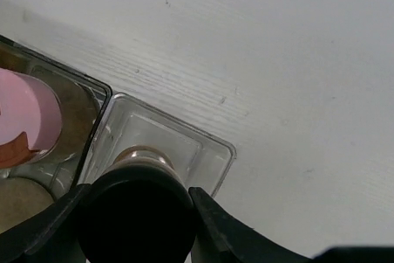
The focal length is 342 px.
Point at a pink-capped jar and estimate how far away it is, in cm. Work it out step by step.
Location: (2, 118)
Edge pixels: (19, 72), (19, 164)
Size in pixels = 164 - 72 = 92 px
Real size: about 4.2 cm
Distance = focal length * real size / size in pixels = 342 * 4.2 / 92 = 15.6 cm
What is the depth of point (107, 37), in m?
0.257
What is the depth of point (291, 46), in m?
0.256
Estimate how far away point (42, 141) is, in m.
0.163
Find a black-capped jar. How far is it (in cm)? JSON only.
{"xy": [137, 231], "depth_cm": 11.2}
